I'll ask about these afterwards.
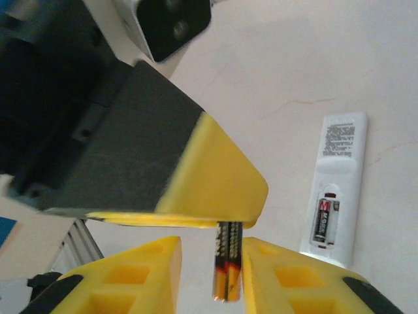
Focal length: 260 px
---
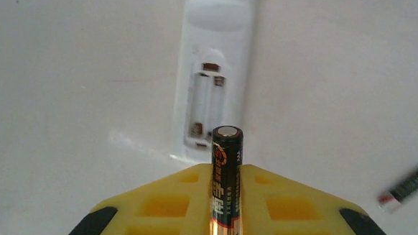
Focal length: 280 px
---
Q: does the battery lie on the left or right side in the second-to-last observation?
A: right
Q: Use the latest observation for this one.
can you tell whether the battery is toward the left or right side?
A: right
